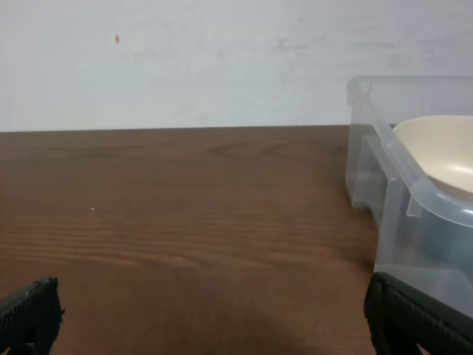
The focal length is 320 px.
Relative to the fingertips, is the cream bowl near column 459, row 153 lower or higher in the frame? Higher
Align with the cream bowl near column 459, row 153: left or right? Right
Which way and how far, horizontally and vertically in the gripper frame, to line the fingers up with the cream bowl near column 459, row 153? Right: 0.285m and down: 0.059m
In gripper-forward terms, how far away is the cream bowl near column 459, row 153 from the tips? Around 0.263m
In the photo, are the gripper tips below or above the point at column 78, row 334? Above
